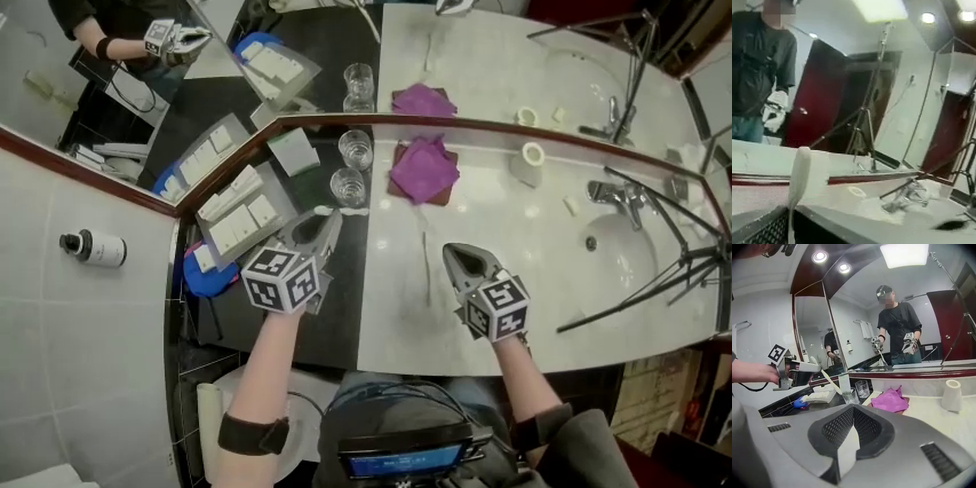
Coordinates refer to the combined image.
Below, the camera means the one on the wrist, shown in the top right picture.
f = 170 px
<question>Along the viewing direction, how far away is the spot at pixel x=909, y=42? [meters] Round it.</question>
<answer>About 1.80 m.</answer>
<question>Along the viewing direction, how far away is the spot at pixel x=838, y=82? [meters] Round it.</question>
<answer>About 2.18 m.</answer>
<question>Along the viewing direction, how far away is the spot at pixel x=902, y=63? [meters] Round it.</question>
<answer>About 1.81 m.</answer>
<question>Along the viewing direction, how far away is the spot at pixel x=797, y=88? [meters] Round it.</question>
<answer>About 1.75 m.</answer>
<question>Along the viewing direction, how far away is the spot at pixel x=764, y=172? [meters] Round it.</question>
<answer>About 0.35 m.</answer>
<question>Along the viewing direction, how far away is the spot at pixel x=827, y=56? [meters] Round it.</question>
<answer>About 1.97 m.</answer>
